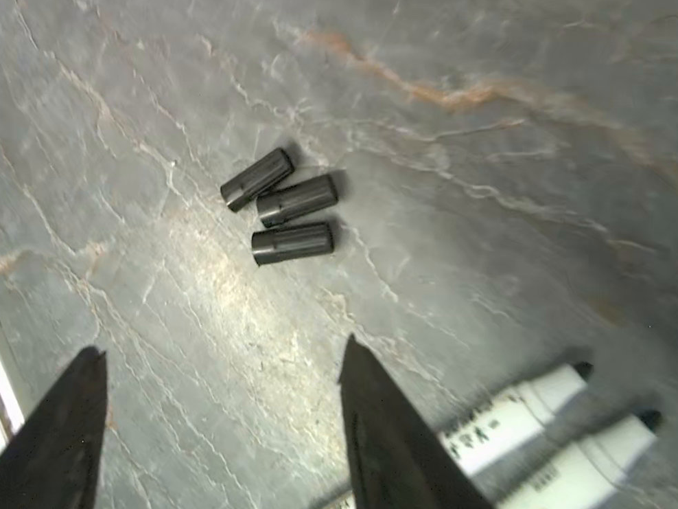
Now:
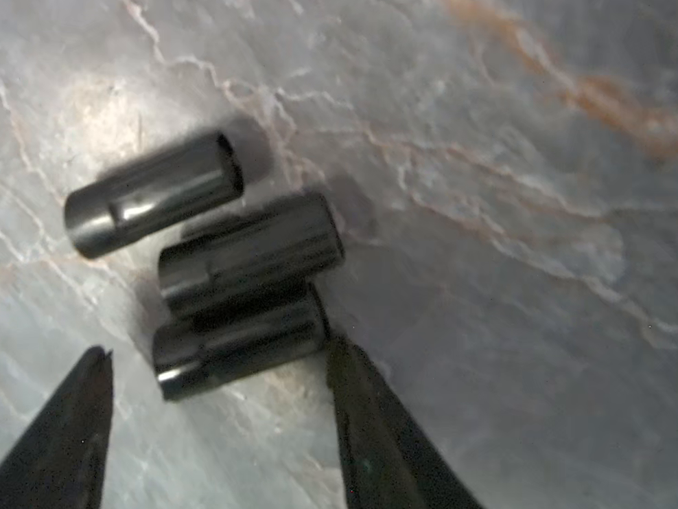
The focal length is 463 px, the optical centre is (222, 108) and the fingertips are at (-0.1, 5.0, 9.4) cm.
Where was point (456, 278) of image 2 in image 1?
[380, 180]
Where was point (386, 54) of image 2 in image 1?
[336, 87]
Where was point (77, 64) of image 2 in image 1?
[215, 111]
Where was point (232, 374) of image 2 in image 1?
[289, 256]
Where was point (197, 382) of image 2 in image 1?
[273, 258]
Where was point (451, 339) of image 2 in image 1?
[383, 211]
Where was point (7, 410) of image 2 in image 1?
[176, 290]
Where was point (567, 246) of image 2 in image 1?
[424, 156]
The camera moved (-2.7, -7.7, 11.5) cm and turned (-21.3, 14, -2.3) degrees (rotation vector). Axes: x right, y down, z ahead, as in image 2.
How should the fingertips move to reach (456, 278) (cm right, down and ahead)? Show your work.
In image 1: (380, 180)
Lens distortion: small
Without the rotation = (380, 180) rotated by (21.3, -14, 2.3) degrees = (262, 9)
Disparity in y = 9 - 278 = -269 px
Pixels from centre = 9 - 108 = -99 px
Depth = (focal length * move down - pixels from centre * move ahead) / disparity = (463 * (-7.7) - (-99) * 11.5) / (-269) = (-3565.1 - (-1138.5)) / (-269) = -2426.6 / (-269) = 9.0 cm
Right of the camera ≈ 4.6 cm
Down from the camera ≈ 3.1 cm
From the fingertips = (right, down, depth) - fingertips = (4.6, 3.1, 9.0) - (-0.1, 5.0, 9.4) = (4.7, -1.9, -0.4) cm
If I closed now, would that point be between the fingertips? no
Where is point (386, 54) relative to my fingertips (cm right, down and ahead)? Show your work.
In image 1: (336, 87)
Lens distortion: small
Without the rotation = (336, 87) rotated by (21.3, -14, 2.3) degrees = (229, -92)
Disparity in x = 229 - 386 = -157 px
Pixels from centre = 229 - 222 = 7 px
Depth = (focal length * move right - pixels from centre * move ahead) / disparity = (463 * (-2.7) - 7 * 11.5) / (-157) = (-1250.1 - 80.5) / (-157) = -1330.6 / (-157) = 8.5 cm
Right of the camera = (x - centre x) * depth / focal length = (386 - 222) * 8.5 / 463 = 3.0 cm
Down from the camera = (y - centre y) * depth / focal length = (54 - 108) * 8.5 / 463 = -1.0 cm
From the fingertips = (right, down, depth) - fingertips = (3.0, -1.0, 8.5) - (-0.1, 5.0, 9.4) = (3.1, -6.0, -0.9) cm
If I closed now, would that point be between the fingertips? no
